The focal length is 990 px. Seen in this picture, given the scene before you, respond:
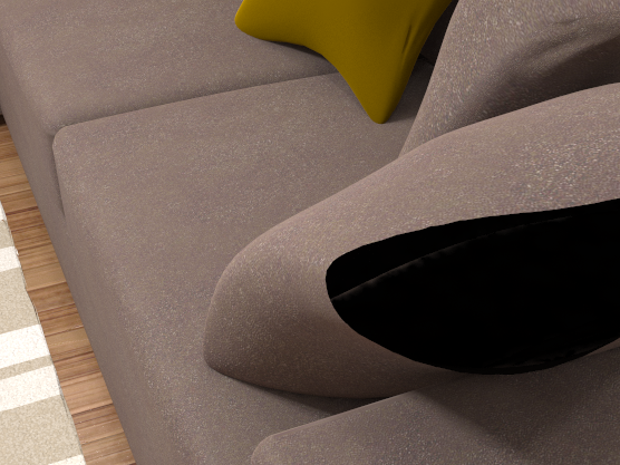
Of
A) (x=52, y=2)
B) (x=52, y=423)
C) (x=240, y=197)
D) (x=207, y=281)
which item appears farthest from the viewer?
(x=52, y=2)

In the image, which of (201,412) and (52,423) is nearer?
(201,412)

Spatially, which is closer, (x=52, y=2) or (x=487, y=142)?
(x=487, y=142)

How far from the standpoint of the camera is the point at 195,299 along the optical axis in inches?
54.7

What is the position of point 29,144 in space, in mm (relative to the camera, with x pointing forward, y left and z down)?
(2135, 606, -190)

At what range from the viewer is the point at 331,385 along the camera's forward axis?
1.16 m

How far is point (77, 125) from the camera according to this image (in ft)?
5.91

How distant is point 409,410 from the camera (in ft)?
3.11

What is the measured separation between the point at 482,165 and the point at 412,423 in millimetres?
255

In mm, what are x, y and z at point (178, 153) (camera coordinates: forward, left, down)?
(1701, 225, -135)

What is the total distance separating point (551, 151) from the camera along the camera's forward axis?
957 millimetres

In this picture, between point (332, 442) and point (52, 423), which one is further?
point (52, 423)

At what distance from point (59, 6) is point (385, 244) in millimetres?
1147

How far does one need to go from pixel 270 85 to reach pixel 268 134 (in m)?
0.21

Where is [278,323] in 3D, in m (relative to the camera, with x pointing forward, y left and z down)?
(1.05, 0.03, 0.10)

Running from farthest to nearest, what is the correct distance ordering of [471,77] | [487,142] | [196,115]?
[196,115] → [471,77] → [487,142]

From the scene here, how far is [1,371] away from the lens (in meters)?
2.06

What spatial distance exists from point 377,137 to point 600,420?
0.87m

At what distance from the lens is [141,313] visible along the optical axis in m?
1.38

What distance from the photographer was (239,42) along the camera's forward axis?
2.04m

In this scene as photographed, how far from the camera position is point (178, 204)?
1.57m

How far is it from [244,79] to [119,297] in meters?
0.67

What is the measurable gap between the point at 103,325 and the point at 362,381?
26.4 inches
